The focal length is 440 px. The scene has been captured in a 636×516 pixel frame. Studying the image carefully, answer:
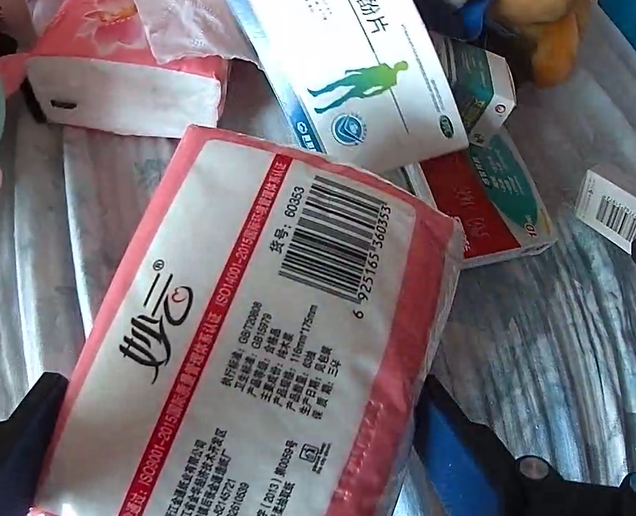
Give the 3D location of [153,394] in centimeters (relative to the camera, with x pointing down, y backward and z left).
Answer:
(3.0, -8.6, 3.5)

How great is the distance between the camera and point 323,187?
0.359ft

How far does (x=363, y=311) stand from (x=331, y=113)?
9.7 cm

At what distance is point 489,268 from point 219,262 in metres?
0.154

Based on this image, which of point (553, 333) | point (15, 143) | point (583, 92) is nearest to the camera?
point (15, 143)

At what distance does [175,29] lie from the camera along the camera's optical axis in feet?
0.509

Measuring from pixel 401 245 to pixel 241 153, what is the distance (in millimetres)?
47

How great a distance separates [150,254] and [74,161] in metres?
0.119

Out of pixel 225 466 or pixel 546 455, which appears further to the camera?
pixel 546 455

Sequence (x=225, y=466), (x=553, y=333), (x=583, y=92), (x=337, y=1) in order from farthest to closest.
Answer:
(x=583, y=92) → (x=553, y=333) → (x=337, y=1) → (x=225, y=466)

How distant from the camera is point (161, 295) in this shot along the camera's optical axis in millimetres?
94

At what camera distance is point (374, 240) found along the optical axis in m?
0.108

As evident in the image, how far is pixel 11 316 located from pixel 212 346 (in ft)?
0.386

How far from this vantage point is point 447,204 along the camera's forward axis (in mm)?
193

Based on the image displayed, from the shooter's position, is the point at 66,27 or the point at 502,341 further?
the point at 502,341

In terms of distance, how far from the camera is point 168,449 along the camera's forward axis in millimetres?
83

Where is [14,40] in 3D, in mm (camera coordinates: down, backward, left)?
(-117, -167, 153)

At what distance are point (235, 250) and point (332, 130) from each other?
0.298 ft

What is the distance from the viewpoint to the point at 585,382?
0.198 m

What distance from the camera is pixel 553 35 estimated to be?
8.78 inches

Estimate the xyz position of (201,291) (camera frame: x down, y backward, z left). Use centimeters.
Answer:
(0.8, -9.6, 2.6)

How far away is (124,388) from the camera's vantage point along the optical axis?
86 mm

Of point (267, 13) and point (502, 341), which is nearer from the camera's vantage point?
point (267, 13)
